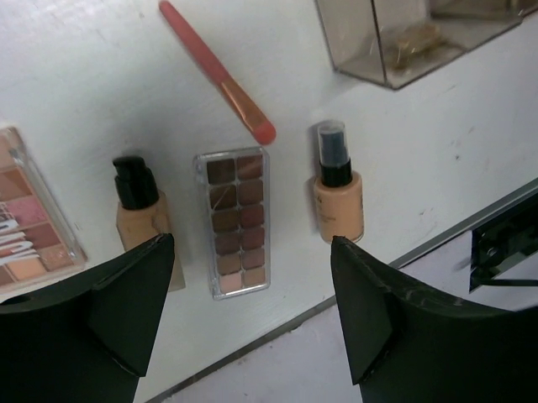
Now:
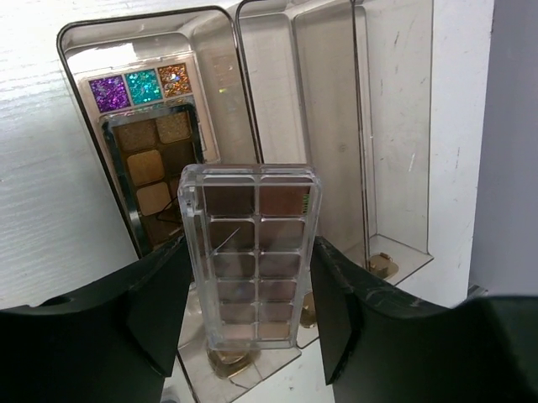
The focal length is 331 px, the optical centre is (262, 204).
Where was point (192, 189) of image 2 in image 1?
moved
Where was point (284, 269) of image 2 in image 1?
moved
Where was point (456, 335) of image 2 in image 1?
on the gripper
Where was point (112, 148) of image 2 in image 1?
moved
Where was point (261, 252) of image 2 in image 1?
moved
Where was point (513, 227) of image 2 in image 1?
out of view
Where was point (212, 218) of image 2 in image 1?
moved
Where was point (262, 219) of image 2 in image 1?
moved
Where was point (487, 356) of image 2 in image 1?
on the gripper
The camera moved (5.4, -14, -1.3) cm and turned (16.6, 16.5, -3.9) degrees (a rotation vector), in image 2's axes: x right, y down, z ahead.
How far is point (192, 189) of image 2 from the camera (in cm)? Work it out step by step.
In image 1: it moved, so can't triangulate
Depth by eye ≈ 12.1 cm
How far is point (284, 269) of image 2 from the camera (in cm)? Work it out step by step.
In image 1: it moved, so can't triangulate
Depth by eye ≈ 14.6 cm
